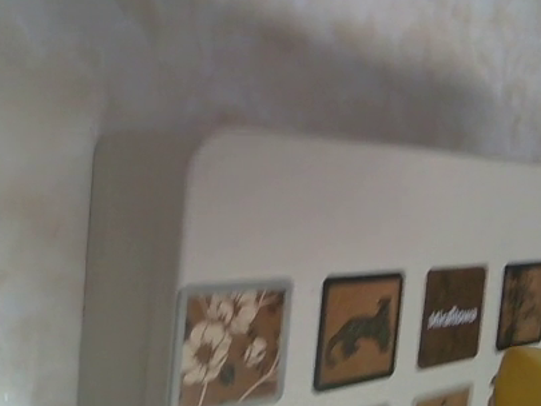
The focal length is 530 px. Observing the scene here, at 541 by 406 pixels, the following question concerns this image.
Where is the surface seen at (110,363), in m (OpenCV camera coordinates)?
(-0.057, 0.057, 0.185)

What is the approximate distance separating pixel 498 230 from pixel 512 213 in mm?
12

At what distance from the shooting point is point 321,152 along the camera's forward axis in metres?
0.165

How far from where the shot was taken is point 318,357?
0.174 m

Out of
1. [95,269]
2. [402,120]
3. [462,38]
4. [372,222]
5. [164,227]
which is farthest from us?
[462,38]

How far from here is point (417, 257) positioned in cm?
19.7

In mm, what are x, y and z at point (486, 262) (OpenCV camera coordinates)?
(88, 24, 223)

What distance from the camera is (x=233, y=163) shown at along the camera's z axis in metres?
0.146

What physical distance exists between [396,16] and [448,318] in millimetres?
173

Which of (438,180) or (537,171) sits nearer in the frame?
(438,180)

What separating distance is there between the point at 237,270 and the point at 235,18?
0.135 m

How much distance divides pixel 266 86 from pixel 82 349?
144mm

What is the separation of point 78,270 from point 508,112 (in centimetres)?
30.7

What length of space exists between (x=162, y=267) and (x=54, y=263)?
0.076 metres

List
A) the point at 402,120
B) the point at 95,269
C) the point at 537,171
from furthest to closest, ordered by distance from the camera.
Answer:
1. the point at 402,120
2. the point at 537,171
3. the point at 95,269

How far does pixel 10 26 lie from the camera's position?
0.595 feet

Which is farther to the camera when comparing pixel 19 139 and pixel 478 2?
pixel 478 2

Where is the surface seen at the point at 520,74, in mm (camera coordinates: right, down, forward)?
(175, -91, 377)

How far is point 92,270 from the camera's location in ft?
0.671

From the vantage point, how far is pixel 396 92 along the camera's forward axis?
305mm

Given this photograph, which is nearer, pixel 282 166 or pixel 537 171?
pixel 282 166

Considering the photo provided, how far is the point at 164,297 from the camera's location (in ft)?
0.480

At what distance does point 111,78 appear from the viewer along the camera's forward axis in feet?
0.676
